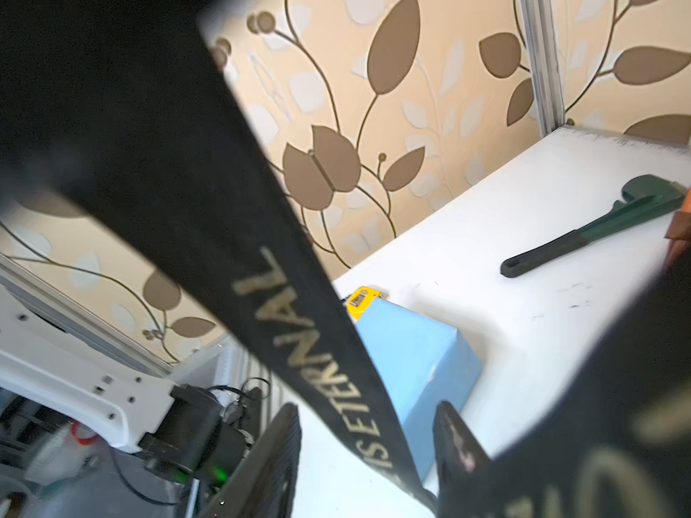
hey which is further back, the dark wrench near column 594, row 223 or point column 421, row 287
Point column 421, row 287.
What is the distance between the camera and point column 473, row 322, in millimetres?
380 millimetres.
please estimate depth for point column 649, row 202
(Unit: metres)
0.341 metres.
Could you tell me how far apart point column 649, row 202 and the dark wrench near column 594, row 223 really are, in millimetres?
62 millimetres.
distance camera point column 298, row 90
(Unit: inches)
20.8 inches.
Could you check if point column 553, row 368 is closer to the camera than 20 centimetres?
No.
